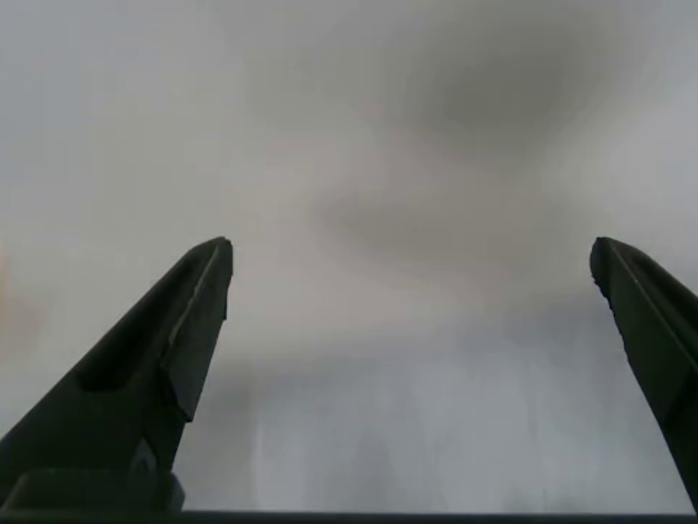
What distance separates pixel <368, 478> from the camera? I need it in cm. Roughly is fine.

Roughly 77cm.

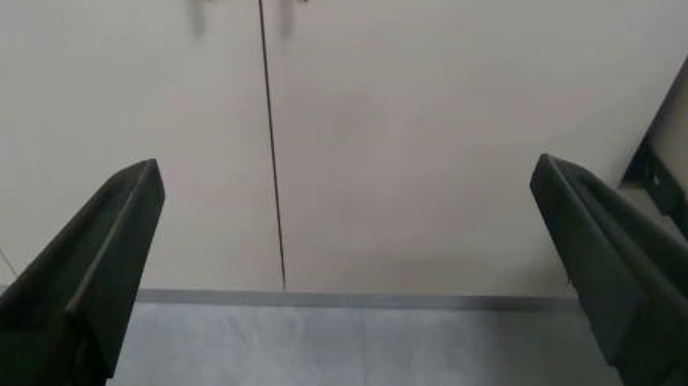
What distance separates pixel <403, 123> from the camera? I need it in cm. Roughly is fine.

Roughly 53cm.

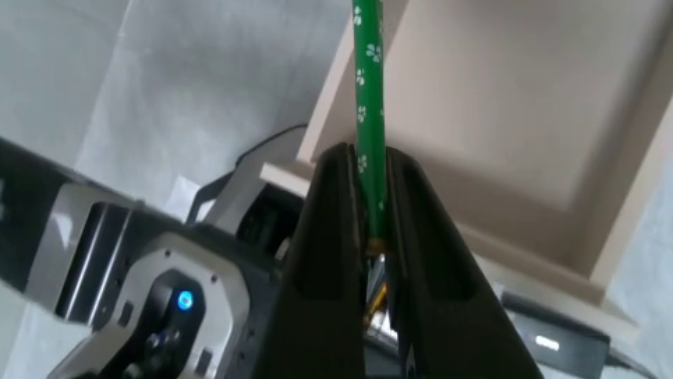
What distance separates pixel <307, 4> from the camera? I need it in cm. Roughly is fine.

Roughly 104cm.

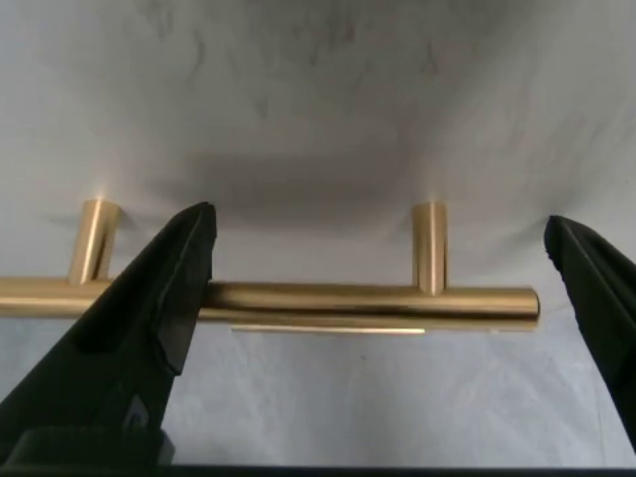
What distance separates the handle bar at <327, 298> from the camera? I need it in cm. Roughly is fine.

Roughly 12cm.

